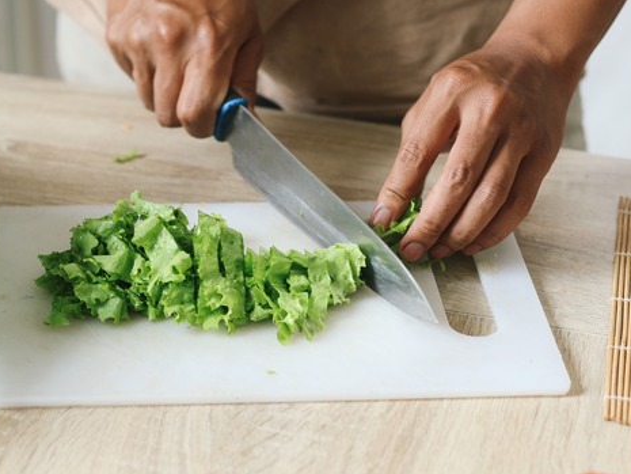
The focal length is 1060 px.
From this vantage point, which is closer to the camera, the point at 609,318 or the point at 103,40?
the point at 609,318

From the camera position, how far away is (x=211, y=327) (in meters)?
1.10

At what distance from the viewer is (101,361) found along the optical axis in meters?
1.07

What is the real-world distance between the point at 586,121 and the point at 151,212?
7.97ft

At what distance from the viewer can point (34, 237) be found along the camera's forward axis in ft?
4.15

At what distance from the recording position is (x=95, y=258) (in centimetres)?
114

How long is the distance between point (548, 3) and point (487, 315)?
16.1 inches

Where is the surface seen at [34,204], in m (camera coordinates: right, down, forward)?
(-0.36, -0.04, 1.35)

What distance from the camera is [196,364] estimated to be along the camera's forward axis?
42.1 inches

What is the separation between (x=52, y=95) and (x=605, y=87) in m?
2.16

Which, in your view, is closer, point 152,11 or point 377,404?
point 377,404

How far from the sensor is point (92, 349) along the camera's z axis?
1085 mm

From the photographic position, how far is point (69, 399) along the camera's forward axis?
1016 mm

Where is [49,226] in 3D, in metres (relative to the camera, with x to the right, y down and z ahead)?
(-0.33, -0.01, 1.29)

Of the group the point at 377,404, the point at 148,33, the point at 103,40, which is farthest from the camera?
the point at 103,40

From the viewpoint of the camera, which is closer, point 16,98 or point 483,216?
point 483,216

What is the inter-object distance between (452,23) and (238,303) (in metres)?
0.67

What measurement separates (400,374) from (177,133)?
1.97 feet

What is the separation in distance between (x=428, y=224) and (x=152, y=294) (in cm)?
32

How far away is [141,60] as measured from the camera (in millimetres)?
1424

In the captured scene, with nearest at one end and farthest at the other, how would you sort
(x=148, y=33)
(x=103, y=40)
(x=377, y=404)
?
(x=377, y=404) < (x=148, y=33) < (x=103, y=40)

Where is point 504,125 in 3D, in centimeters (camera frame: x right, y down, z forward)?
(21, -13, 122)

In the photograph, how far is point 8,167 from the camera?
4.66ft
